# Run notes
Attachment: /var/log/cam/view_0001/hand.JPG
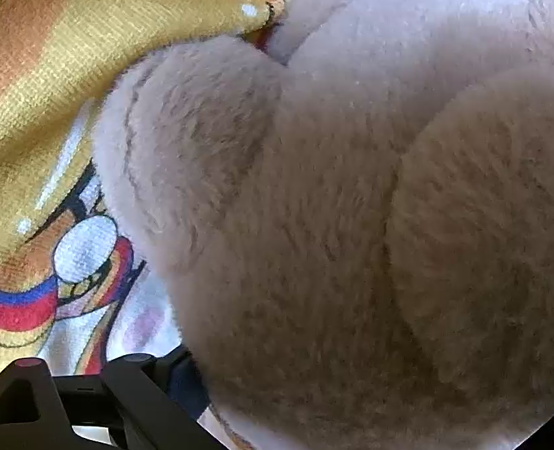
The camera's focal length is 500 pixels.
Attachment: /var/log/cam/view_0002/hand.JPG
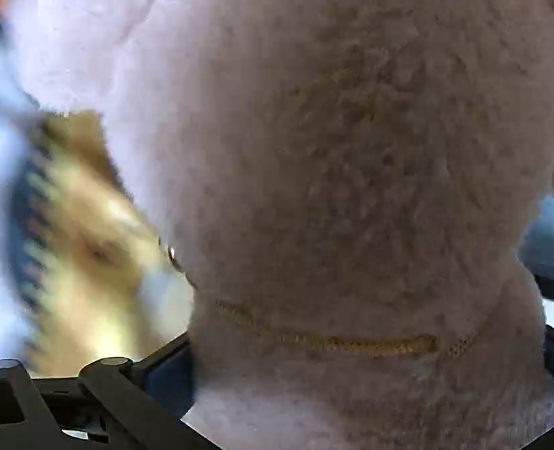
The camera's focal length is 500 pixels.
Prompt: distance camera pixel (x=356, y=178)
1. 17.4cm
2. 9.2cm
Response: 2. 9.2cm

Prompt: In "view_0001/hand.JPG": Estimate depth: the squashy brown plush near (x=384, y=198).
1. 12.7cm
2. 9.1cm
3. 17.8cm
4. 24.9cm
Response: 2. 9.1cm

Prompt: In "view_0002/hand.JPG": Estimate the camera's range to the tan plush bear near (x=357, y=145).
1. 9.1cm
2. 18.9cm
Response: 1. 9.1cm

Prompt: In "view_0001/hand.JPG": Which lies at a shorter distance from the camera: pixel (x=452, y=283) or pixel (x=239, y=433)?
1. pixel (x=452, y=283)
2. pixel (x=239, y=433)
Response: 1. pixel (x=452, y=283)

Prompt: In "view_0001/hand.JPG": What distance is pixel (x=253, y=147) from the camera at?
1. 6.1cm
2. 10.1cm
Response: 2. 10.1cm

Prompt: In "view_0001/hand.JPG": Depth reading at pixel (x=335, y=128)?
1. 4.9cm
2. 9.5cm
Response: 2. 9.5cm

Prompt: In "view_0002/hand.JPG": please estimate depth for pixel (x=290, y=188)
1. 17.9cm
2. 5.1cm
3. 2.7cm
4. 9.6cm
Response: 4. 9.6cm

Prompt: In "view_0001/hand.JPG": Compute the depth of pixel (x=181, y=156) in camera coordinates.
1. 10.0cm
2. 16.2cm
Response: 1. 10.0cm

